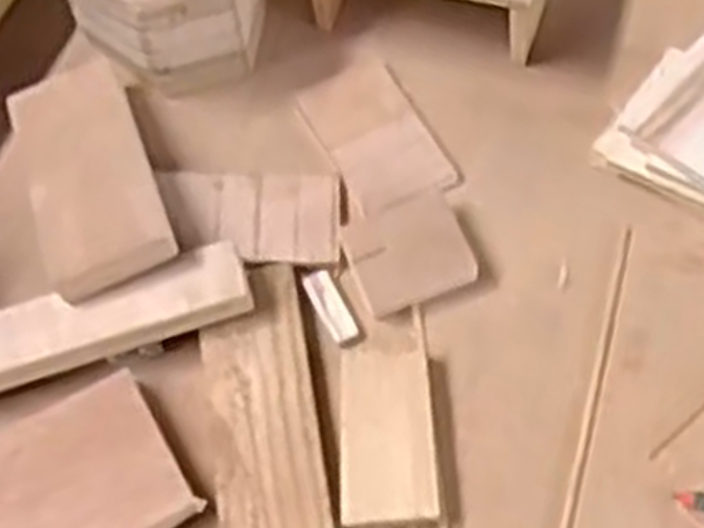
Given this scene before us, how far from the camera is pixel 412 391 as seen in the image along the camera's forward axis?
62.9 centimetres

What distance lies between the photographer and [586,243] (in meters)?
0.667

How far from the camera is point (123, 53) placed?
71.9 centimetres

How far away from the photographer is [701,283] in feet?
2.126

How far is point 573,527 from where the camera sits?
1.954 ft

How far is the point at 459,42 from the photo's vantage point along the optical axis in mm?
734

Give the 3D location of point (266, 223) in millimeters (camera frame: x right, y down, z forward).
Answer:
(-44, -22, 683)

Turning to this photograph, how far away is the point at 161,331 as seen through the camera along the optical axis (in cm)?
64.6

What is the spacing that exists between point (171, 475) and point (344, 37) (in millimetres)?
281

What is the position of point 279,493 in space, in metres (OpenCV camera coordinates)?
(-0.033, 0.109, 0.611)

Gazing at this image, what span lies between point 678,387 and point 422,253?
0.497 ft

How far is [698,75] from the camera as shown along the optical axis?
0.670 meters

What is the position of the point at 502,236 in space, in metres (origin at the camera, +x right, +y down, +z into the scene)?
(0.082, -0.015, 0.673)

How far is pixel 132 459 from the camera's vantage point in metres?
0.617

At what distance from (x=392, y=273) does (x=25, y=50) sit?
0.895ft
